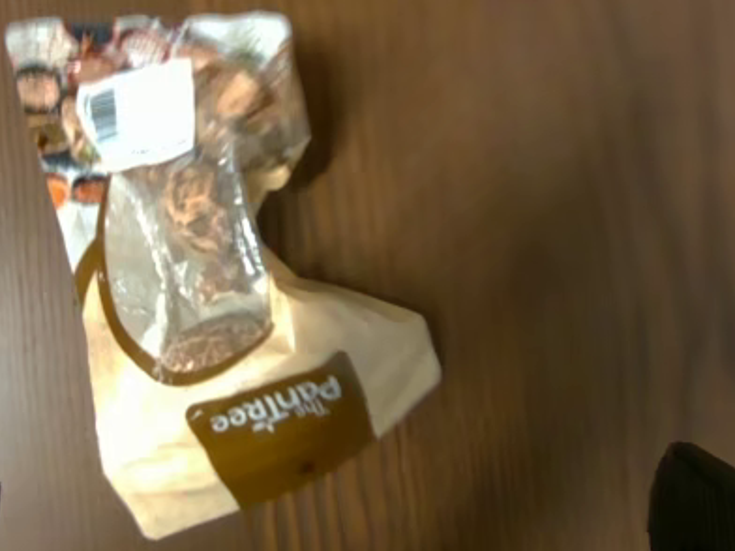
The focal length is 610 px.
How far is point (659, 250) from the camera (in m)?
0.324
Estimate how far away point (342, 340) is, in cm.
24.0
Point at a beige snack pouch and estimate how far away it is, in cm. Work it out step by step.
Position in the image: (263, 370)
Edges: (181, 24), (287, 490)
Apparent span = √((287 − 181)² + (490 − 24)²) = 478 px
Actual span ≈ 20.2 cm
Depth = focal length × actual span ÷ apparent span = 610 × 20.2 ÷ 478 = 25.8 cm
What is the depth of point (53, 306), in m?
0.270
